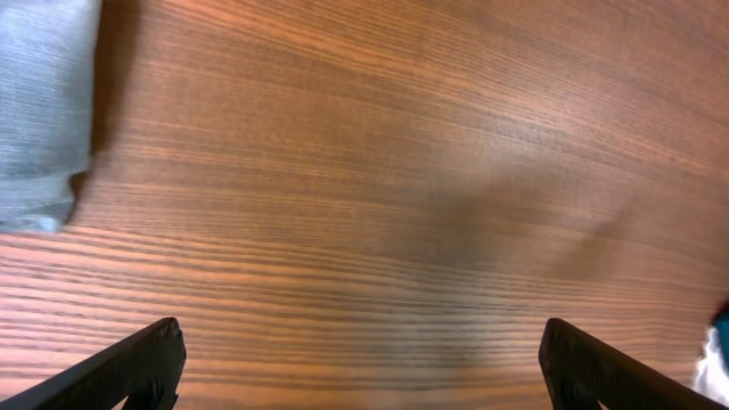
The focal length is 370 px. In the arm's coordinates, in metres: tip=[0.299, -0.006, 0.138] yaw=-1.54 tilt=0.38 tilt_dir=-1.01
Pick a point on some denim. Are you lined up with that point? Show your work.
Denim: at (49, 27)
Where the gripper would land: (285, 198)
Error right in the image ≈ -0.093 m
Error up in the image ≈ 0.085 m
Image right, in the arm's axes = (cos(yaw), sin(yaw)) = (cos(-1.54), sin(-1.54)) = (0.031, -1.000)
Image up, in the arm's axes = (-sin(yaw), cos(yaw)) = (1.000, 0.031)
Move = error right * image right + error up * image up = -0.093 * (0.031, -1.000) + 0.085 * (1.000, 0.031) = (0.082, 0.096) m
Target = tip + move = (0.299, -0.006) + (0.082, 0.096) = (0.381, 0.090) m
Length of the move = sqrt(0.082^2 + 0.096^2) = 0.126 m
Lined up (within 0.02 m)? 0.126 >= 0.02, so no
